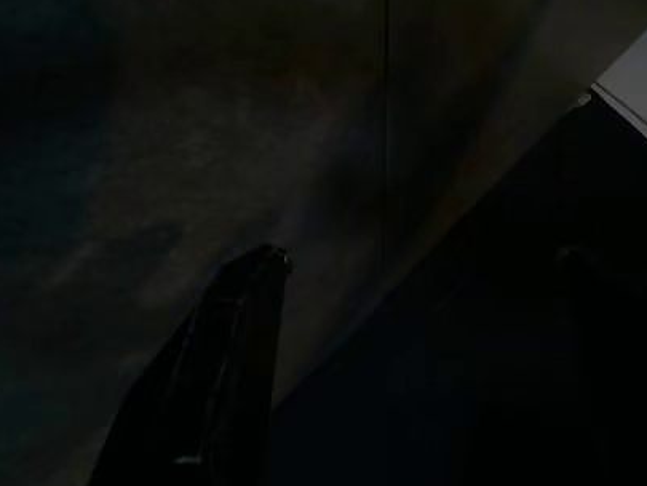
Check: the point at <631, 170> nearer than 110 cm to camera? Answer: Yes
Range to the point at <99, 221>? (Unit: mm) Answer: About 189 mm
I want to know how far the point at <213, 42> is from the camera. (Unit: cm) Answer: About 17 cm
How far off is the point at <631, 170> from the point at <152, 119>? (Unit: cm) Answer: About 75 cm
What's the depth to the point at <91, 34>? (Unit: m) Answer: About 0.13 m
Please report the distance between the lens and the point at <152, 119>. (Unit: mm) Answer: About 172 mm
